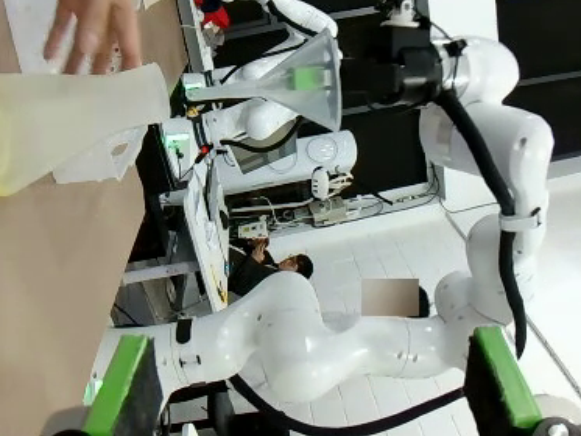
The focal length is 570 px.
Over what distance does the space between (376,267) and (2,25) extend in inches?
163.40

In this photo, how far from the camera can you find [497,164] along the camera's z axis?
0.622 metres

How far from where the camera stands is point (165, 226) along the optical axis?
2944 mm

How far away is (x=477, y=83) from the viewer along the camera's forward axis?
644 mm

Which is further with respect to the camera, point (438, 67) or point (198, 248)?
point (198, 248)

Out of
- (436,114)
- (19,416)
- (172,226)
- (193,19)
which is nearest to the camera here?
(19,416)

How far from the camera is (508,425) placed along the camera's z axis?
0.109 m

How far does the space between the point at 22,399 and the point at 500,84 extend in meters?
0.632

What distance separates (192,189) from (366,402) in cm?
194.6

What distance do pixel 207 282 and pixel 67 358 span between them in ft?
5.059

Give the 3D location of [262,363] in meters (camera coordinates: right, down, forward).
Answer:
(-0.045, 0.230, 0.870)

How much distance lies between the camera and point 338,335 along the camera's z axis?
859 mm

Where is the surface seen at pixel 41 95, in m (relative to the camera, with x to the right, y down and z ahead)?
(-0.190, -0.090, 0.392)

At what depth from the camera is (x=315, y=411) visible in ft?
10.901

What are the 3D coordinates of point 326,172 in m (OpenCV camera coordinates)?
(0.226, -0.291, 3.566)

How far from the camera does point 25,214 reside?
49.4cm

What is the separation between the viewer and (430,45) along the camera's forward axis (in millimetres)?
601

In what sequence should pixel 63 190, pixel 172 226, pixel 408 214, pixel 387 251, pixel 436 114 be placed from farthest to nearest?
pixel 408 214
pixel 387 251
pixel 172 226
pixel 436 114
pixel 63 190

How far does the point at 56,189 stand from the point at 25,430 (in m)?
0.278

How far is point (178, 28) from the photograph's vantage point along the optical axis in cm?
258.3

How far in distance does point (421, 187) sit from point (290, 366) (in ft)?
14.910

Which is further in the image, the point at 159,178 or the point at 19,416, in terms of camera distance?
the point at 159,178

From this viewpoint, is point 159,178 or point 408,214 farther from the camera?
point 408,214
